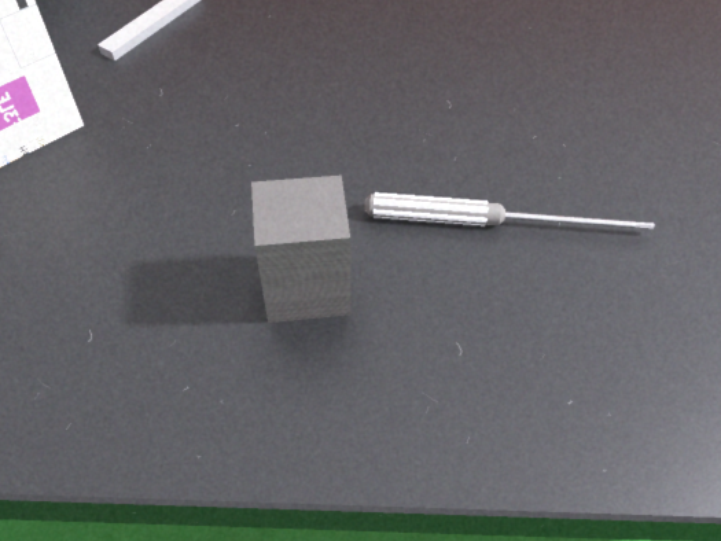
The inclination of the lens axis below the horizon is 52°.
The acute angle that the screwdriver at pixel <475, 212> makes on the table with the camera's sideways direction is 5°.
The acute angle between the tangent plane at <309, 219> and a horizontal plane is 0°.
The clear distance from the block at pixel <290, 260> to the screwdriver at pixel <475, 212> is 2.8 centimeters.
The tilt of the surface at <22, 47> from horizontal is 90°.
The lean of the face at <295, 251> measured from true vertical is 0°.
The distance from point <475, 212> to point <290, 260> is 11.8 centimeters.
